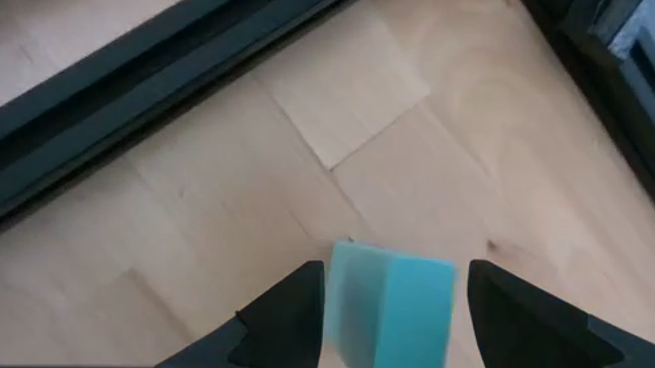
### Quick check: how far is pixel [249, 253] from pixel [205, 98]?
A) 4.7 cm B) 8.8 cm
A) 4.7 cm

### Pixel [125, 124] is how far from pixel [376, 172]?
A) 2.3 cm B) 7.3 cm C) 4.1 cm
B) 7.3 cm

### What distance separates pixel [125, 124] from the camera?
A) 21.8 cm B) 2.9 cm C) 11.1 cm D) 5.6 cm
C) 11.1 cm

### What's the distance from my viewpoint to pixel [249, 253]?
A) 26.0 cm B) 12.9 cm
B) 12.9 cm

